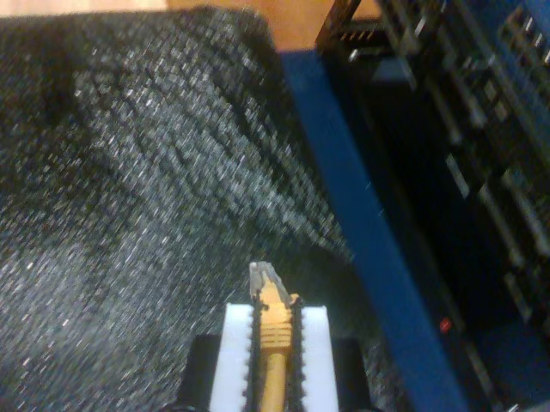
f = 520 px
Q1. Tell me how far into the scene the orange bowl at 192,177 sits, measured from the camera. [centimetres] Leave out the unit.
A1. Can't see any orange bowl

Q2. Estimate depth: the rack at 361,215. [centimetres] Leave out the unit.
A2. 54.5

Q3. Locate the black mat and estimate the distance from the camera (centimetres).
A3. 129,215, 44.0 centimeters

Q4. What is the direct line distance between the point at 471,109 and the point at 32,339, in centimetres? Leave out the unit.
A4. 37.0

